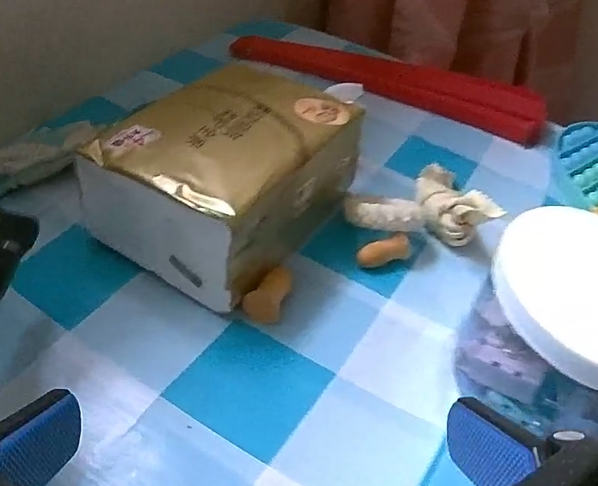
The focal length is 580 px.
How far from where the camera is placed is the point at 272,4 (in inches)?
22.58

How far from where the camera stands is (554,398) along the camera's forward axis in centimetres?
19.9

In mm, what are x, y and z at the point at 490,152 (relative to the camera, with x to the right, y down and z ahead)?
(144, -68, 409)

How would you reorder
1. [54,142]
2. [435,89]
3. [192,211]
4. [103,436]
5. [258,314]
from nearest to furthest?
1. [103,436]
2. [192,211]
3. [258,314]
4. [54,142]
5. [435,89]

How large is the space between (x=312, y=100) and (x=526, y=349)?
0.173m

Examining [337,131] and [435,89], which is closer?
[337,131]

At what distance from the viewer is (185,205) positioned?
230 millimetres

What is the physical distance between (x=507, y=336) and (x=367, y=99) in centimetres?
27.7

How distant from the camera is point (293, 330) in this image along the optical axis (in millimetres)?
260

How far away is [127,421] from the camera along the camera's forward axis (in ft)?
0.698

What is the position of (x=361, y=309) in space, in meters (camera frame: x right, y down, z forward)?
(0.031, 0.032, 0.275)

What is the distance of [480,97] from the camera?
43.4 cm

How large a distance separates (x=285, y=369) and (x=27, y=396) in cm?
11.2

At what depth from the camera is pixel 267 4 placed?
1.856 ft

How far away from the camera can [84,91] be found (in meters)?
0.397

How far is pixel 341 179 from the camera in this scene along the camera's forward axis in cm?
31.8

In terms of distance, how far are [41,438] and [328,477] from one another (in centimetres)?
12.9

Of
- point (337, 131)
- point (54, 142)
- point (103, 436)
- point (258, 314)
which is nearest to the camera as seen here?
point (103, 436)

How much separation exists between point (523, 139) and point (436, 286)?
0.195 m

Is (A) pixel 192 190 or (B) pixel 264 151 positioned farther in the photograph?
(B) pixel 264 151

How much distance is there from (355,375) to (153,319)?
0.094m

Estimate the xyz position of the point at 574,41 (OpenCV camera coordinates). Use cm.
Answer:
(51.8, -38.0, 93.6)
